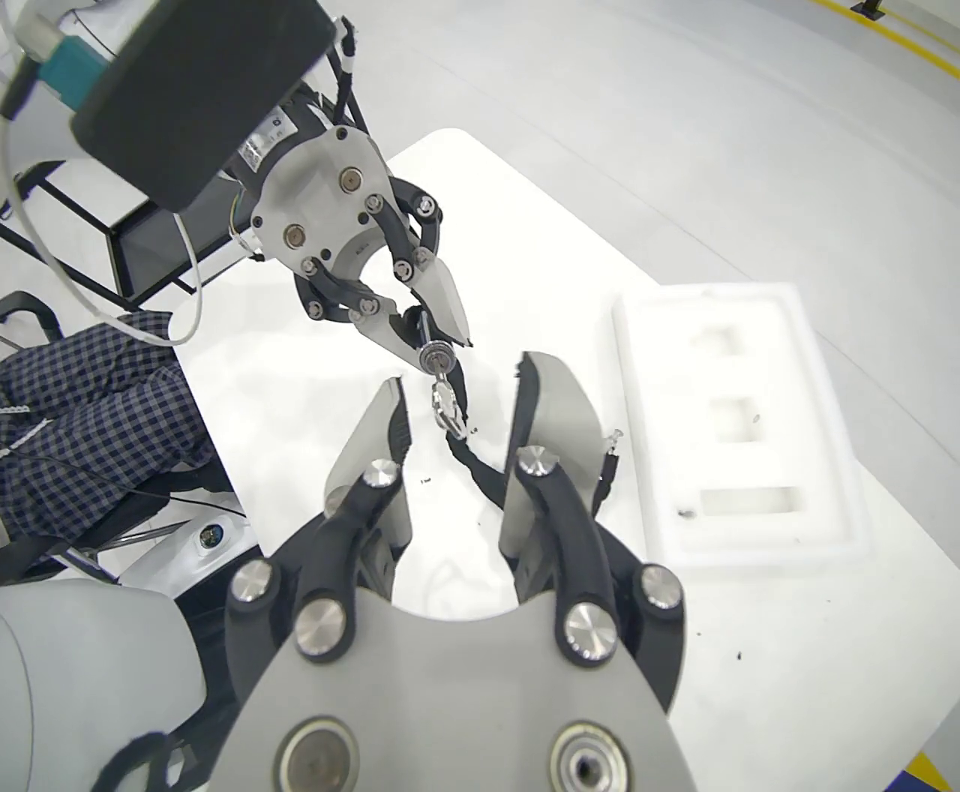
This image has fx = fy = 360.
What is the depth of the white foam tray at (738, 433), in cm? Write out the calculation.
True size ≈ 30.4 cm
Edges: (720, 285), (761, 564)
Apparent size = √((761 - 720)² + (564 - 285)²) = 282 px
Distance from the camera = focal length × true size / apparent size = 360 × 30.4 / 282 = 38.8 cm
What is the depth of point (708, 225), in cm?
118.5
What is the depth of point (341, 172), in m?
0.169
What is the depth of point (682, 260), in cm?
115.6
